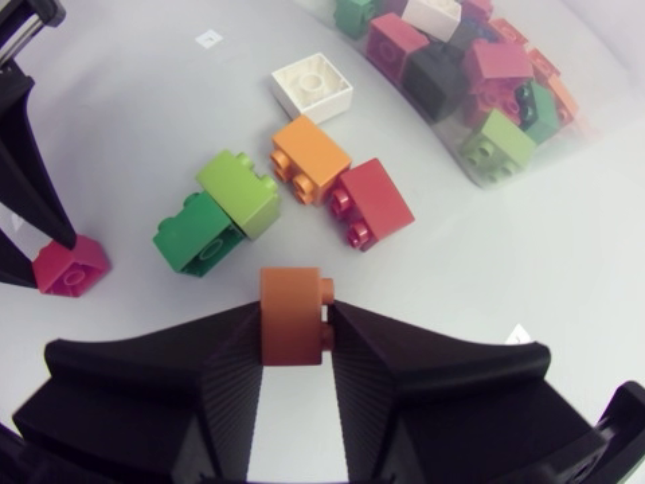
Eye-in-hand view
From the camera, how far is the orange studded plastic brick at (293, 313)? Use a full sentence.

As far as I can tell, the orange studded plastic brick at (293, 313) is 0.091 meters from the camera.

Work out how far the lime brick at (239, 191) is from the camera's viewpoint. Use a full sentence.

The lime brick at (239, 191) sits 0.120 meters from the camera.

Can you tell if the red block at (374, 202) is closer to the camera than the white square brick at (313, 88)?

yes

